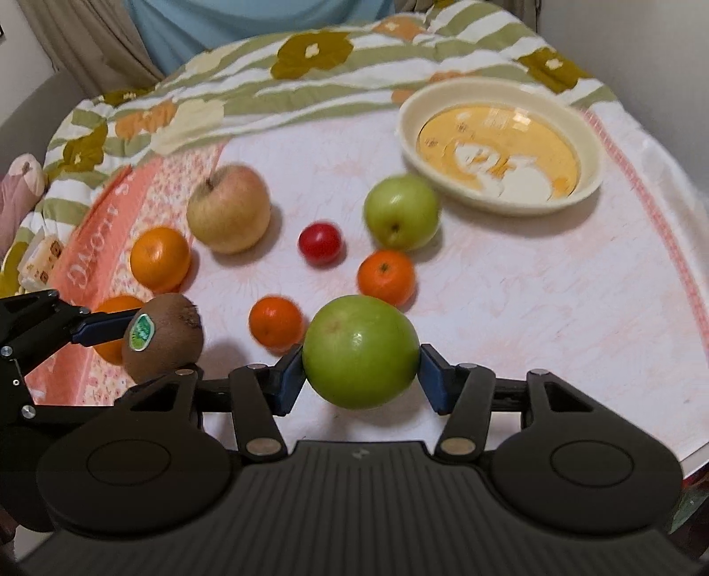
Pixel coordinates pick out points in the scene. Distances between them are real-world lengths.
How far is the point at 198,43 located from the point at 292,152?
1.408 meters

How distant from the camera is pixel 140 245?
0.784 feet

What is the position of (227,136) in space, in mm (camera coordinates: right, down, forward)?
(-324, -337, 724)

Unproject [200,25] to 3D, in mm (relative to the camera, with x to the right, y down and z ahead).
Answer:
(-716, -1121, 1057)

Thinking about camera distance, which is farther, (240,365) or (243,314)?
(243,314)

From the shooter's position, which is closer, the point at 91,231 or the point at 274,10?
the point at 91,231

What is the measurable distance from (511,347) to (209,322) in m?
0.222

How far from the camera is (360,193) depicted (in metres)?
0.284

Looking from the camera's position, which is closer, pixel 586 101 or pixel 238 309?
pixel 238 309

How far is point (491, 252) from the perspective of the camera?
0.766 ft

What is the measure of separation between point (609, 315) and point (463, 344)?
0.388 feet

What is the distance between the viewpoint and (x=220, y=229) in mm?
233

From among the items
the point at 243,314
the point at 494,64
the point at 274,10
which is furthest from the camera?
the point at 274,10

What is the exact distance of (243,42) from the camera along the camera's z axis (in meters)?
0.920

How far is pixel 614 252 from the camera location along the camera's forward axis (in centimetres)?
21.3

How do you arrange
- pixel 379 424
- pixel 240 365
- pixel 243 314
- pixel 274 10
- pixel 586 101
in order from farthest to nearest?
pixel 274 10
pixel 586 101
pixel 243 314
pixel 240 365
pixel 379 424

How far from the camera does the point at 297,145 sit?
337 millimetres

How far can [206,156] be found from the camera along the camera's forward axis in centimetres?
36.4

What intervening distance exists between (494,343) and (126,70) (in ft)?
5.628

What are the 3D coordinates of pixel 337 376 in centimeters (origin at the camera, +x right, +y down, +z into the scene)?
(-0.7, 3.7, 11.4)

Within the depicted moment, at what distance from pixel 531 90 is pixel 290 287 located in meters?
0.325

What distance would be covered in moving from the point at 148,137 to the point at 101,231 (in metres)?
0.668

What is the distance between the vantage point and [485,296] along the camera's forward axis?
0.217m
